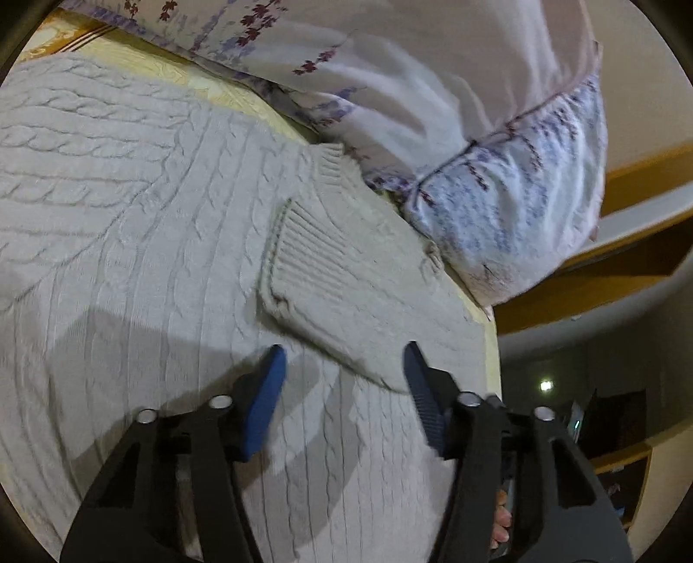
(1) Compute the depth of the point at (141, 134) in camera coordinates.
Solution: 83 mm
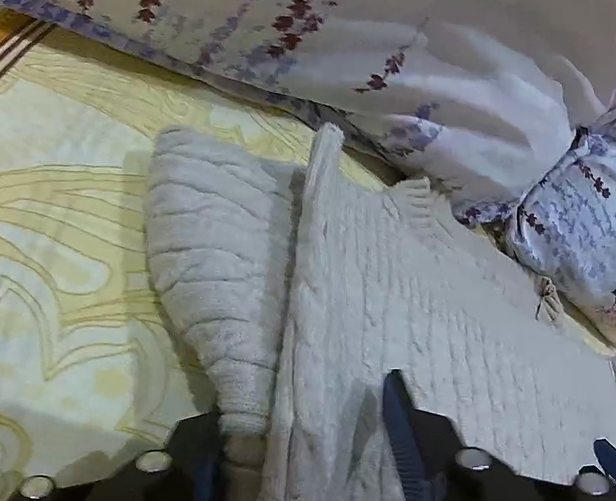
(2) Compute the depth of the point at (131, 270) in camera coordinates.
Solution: 126 mm
